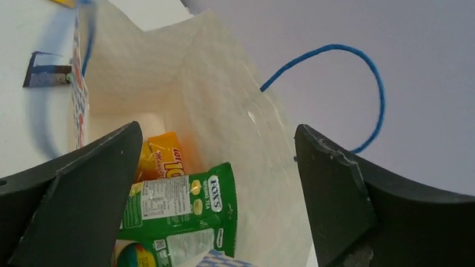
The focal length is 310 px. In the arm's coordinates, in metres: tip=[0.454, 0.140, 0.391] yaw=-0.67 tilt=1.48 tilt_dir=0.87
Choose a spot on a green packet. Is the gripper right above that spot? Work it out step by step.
Green packet: pixel (180, 217)
Where the gripper would land: (121, 241)
Error right in the image ≈ 0.055 m
Error up in the image ≈ 0.016 m
Image right, in the arm's axes = (cos(yaw), sin(yaw)) = (cos(-0.67), sin(-0.67)) = (0.784, -0.621)
Image up, in the arm's axes = (-sin(yaw), cos(yaw)) = (0.621, 0.784)
Move = error right × image right + error up × image up = 0.055 × (0.784, -0.621) + 0.016 × (0.621, 0.784) = (0.053, -0.022) m
Target = tip + move = (0.454, 0.140) + (0.053, -0.022) = (0.507, 0.118) m
Distance to move = √(0.053² + (-0.022)²) = 0.057 m
Lined up (within 0.02 m)? 0.057 ≥ 0.02, so no
